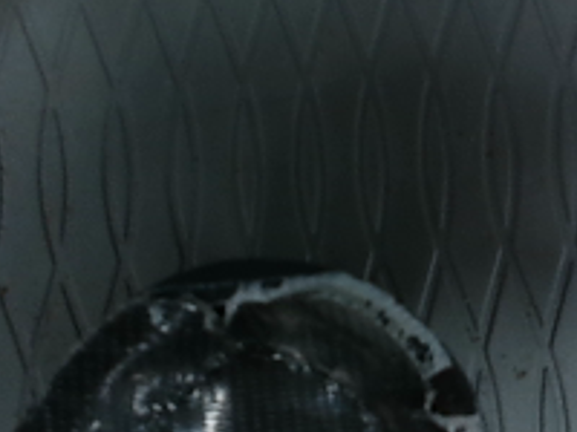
What's the 3D distance the spot at pixel (27,211) to the point seen at (240,427) in millimeters? Number only.
=> 56
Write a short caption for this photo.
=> A dark, shiny rounded object with a patchy pale rim sits in front of a grey surface with a wavy raised pattern.
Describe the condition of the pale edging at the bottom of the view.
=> It is uneven and patchy, with dark specks and gaps in it.
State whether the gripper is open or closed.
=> Can't tell from this view
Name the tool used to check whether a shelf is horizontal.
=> A spirit level
